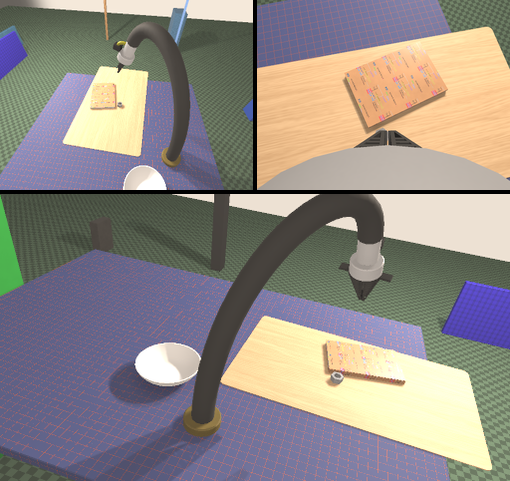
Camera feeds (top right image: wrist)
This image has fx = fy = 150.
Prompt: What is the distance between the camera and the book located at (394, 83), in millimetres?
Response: ~400 mm

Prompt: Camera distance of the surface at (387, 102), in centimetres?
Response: ~38.7 cm

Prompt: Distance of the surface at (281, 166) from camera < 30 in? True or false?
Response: true

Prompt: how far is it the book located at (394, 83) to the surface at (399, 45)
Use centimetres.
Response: ~12.2 cm

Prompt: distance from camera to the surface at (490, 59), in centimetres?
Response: ~44.3 cm

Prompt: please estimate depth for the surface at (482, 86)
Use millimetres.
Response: ~422 mm

